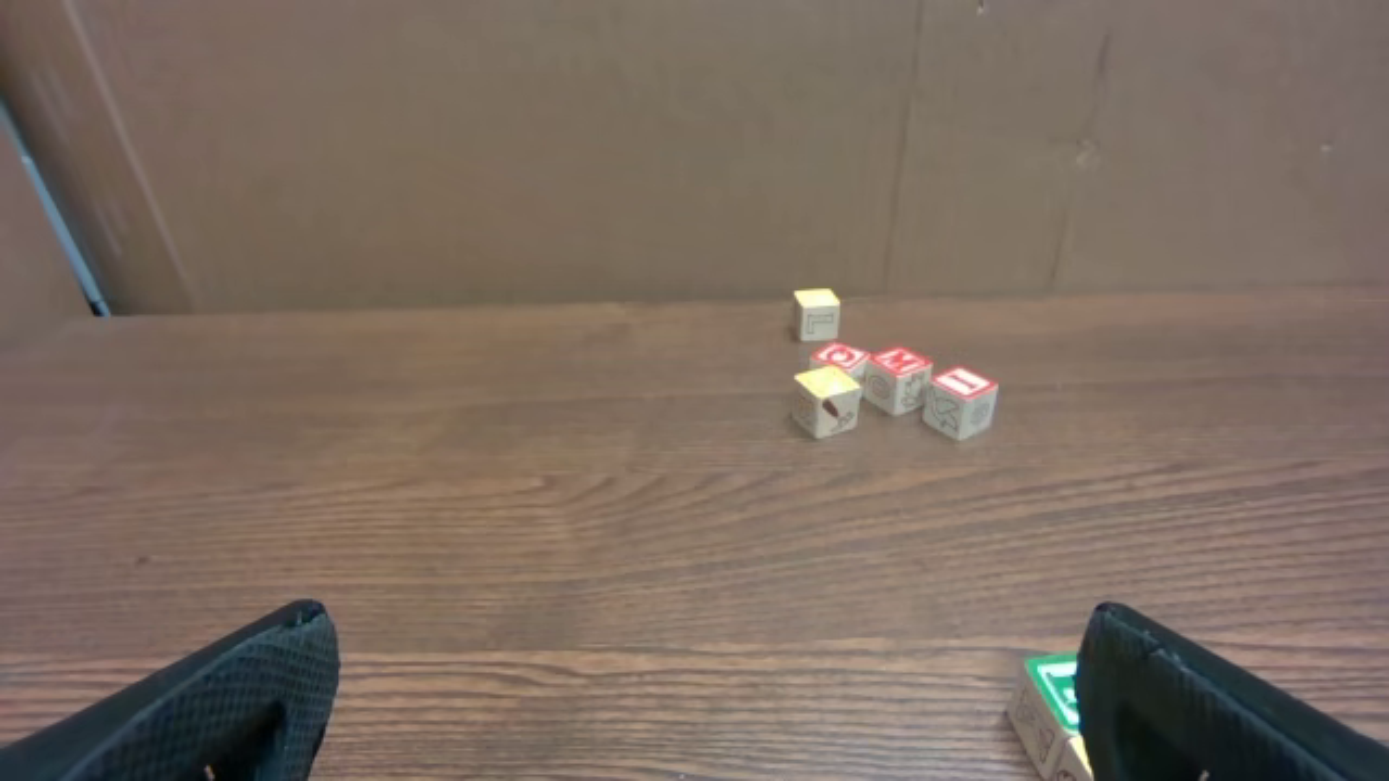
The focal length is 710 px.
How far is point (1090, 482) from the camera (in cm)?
38.5
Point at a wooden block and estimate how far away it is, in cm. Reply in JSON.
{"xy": [827, 389], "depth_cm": 42.1}
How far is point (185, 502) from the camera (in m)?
0.394
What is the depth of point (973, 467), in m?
0.400
